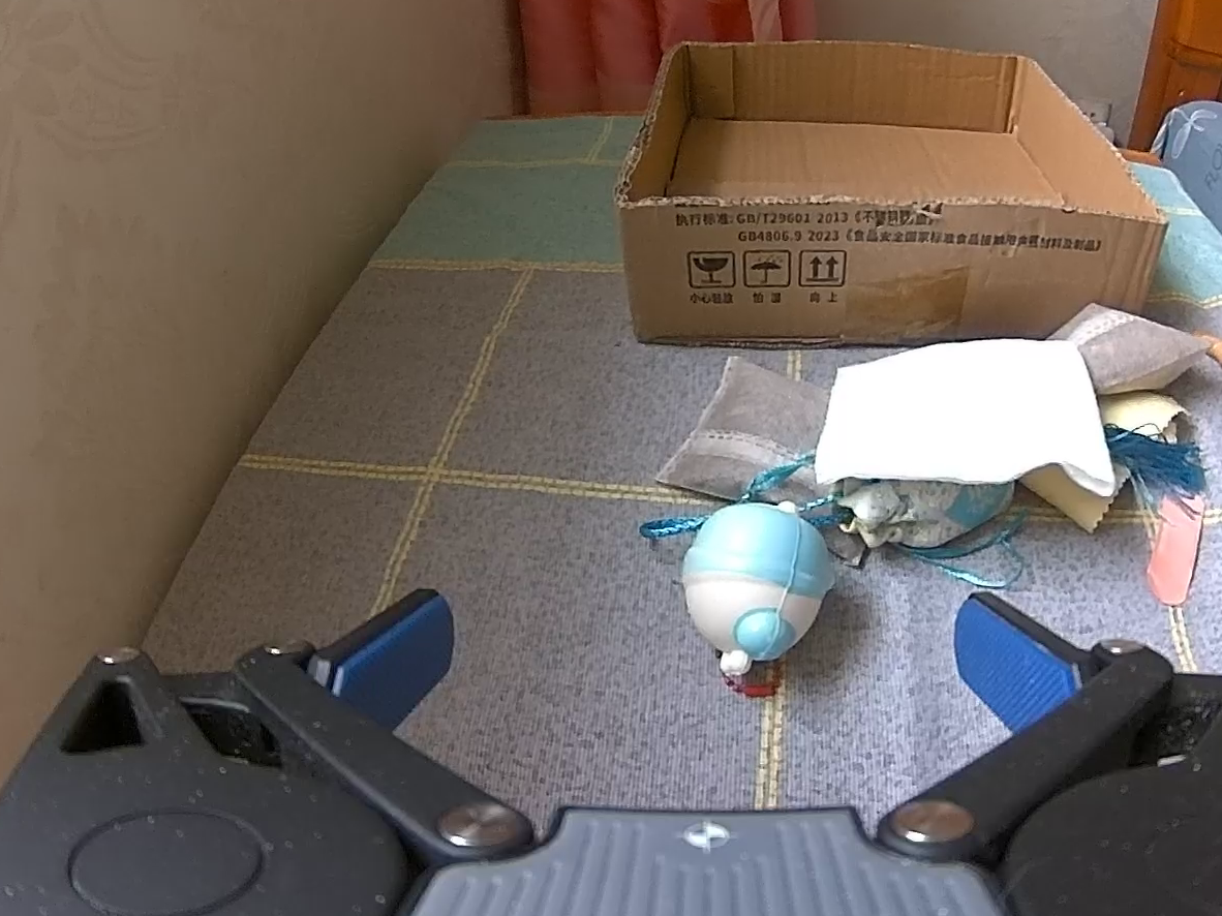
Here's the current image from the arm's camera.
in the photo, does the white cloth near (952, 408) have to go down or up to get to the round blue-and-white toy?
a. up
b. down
b. down
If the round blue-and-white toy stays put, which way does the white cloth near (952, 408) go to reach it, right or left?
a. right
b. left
b. left
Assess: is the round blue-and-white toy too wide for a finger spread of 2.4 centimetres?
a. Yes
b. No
a. Yes
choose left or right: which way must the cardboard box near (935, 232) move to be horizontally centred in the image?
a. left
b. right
a. left
